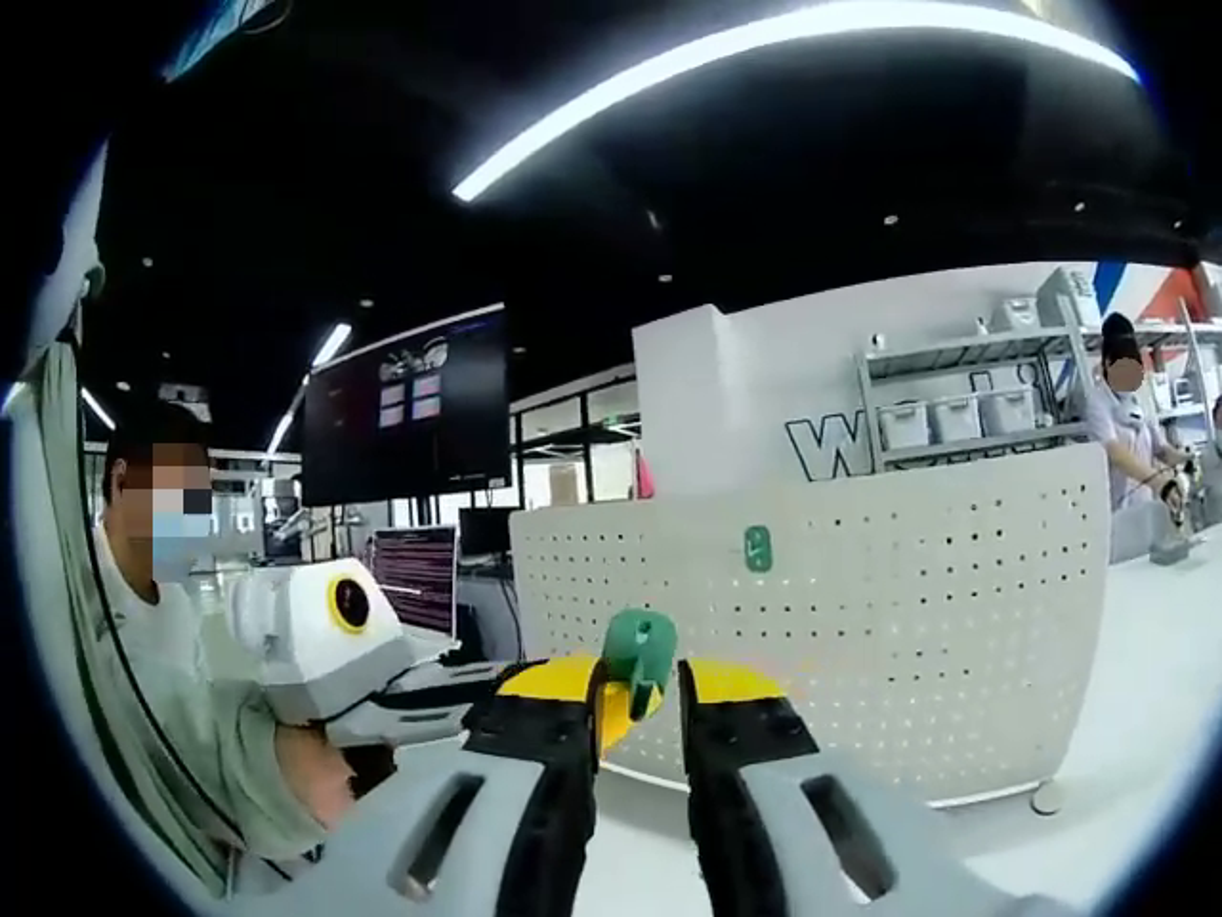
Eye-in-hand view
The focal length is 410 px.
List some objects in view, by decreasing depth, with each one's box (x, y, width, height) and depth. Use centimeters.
computer monitor: [460, 508, 56, 48], 280.2 cm
white storage bin: [878, 401, 52, 50], 179.5 cm
white storage bin: [930, 394, 51, 49], 163.7 cm
computer monitor: [372, 525, 84, 113], 76.8 cm
large black screen: [302, 308, 208, 198], 70.3 cm

